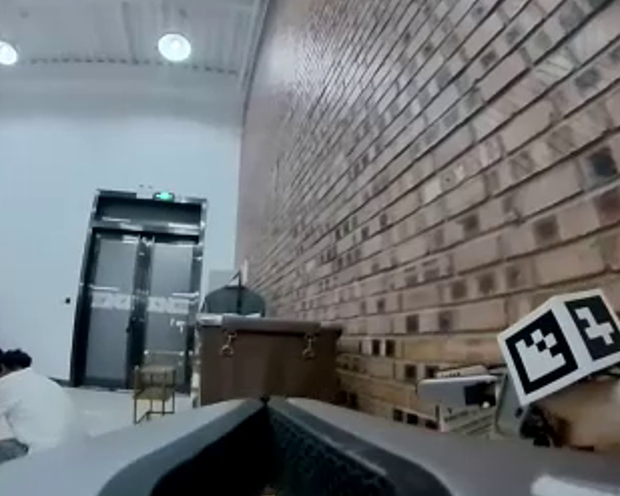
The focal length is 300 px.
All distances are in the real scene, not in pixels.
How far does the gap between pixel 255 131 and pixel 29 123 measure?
4.24 meters

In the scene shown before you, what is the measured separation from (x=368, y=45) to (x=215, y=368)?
47.12 inches

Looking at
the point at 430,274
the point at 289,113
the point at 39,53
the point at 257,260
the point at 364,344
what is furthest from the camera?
the point at 39,53

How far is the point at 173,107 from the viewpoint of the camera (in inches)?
188.63

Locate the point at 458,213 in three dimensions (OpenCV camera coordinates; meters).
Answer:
(0.315, -0.072, 0.626)

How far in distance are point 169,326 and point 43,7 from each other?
5.56 metres

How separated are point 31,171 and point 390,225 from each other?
5.58 meters

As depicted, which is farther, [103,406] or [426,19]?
[103,406]

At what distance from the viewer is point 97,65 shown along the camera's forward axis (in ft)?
14.35

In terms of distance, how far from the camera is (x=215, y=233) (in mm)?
4569

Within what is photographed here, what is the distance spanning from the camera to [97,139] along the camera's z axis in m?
4.16

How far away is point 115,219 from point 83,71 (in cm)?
316.0

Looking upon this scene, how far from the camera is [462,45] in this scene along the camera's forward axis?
1.974 ft

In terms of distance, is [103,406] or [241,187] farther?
[241,187]

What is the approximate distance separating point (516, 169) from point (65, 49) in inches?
262.44

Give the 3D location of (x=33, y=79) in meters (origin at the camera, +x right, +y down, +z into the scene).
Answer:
(-5.065, -3.310, 3.854)

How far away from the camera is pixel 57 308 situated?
11.145ft

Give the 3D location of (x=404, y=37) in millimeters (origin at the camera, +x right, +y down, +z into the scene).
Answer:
(298, -623, 804)

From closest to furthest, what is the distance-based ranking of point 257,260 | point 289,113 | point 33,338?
point 289,113 < point 257,260 < point 33,338

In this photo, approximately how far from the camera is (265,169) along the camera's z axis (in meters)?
2.74

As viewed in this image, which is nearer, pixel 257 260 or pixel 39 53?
pixel 257 260

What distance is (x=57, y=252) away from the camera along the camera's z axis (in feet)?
11.73

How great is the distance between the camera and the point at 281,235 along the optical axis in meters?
1.98
